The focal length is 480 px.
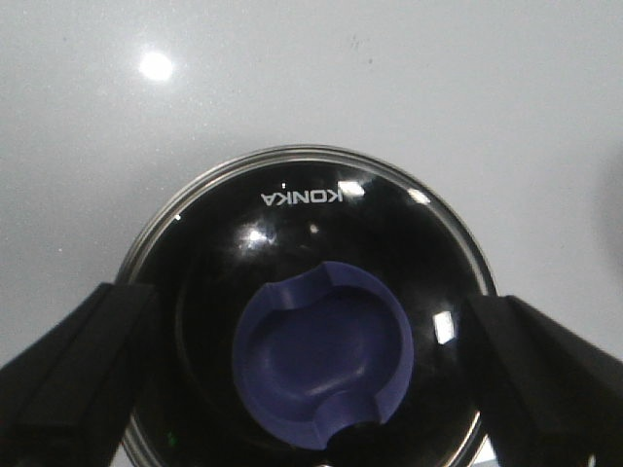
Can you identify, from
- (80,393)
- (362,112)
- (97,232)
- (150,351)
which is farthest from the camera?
(362,112)

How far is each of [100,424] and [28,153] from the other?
10.68 inches

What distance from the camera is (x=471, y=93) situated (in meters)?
0.328

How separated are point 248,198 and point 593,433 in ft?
0.518

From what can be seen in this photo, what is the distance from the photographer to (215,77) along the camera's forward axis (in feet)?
1.033

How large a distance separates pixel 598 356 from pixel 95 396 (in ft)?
0.274

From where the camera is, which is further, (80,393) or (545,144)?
(545,144)

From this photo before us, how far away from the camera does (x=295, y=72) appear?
32.0 cm

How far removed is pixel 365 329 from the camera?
163mm

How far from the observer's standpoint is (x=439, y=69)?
0.329 m

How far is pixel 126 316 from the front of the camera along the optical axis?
9.6 cm

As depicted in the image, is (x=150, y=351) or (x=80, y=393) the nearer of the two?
(x=80, y=393)

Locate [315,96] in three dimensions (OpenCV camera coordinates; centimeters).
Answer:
(0.2, -7.7, 31.8)

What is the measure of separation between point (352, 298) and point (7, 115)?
10.31 inches

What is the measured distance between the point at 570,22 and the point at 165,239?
1.047ft

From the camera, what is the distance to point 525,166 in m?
0.324

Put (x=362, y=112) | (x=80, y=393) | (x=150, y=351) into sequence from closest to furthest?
(x=80, y=393) < (x=150, y=351) < (x=362, y=112)

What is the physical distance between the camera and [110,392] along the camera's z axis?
82mm

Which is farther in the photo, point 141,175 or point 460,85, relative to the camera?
point 460,85

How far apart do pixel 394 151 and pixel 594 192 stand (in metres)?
0.139

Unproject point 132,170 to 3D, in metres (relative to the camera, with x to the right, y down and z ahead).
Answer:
(-0.113, -0.026, 0.301)

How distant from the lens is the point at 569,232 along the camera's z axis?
319 millimetres

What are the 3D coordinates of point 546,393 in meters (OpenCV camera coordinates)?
(0.040, 0.031, 0.082)
